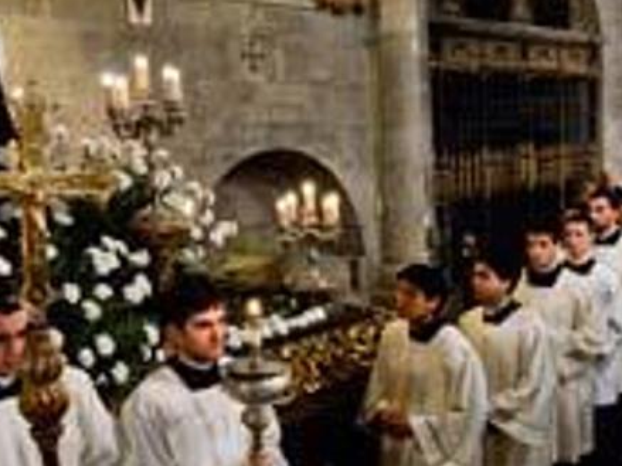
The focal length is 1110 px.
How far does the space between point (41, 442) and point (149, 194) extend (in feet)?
7.12

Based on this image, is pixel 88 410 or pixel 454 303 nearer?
pixel 88 410

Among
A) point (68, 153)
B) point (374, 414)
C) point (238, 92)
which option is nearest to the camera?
point (374, 414)

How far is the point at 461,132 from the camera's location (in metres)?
10.4

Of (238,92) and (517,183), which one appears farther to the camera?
(517,183)

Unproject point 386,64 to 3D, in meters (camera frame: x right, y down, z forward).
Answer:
(0.60, -1.36, 9.03)

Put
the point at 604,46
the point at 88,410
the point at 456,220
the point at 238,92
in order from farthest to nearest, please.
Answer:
the point at 604,46
the point at 456,220
the point at 238,92
the point at 88,410

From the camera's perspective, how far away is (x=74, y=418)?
341 centimetres

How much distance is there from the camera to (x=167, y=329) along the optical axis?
3.72 m

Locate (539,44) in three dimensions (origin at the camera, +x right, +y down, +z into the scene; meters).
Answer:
(2.37, -1.96, 11.69)

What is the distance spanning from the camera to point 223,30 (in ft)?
24.8

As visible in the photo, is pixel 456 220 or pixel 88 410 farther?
pixel 456 220

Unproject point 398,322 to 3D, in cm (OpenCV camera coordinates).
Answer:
(42, 43, 534)

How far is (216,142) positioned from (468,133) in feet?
12.2

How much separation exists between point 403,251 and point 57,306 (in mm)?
5354

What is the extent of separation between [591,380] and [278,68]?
3178mm

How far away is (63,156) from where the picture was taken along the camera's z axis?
5.82 m

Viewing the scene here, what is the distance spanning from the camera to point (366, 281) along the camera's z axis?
886 cm

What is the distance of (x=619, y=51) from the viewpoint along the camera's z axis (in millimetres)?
13672

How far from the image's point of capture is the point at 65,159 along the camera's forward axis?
590 centimetres

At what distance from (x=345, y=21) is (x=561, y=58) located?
4.32 metres

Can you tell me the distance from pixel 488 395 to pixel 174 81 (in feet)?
7.10

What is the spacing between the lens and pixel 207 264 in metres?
6.05
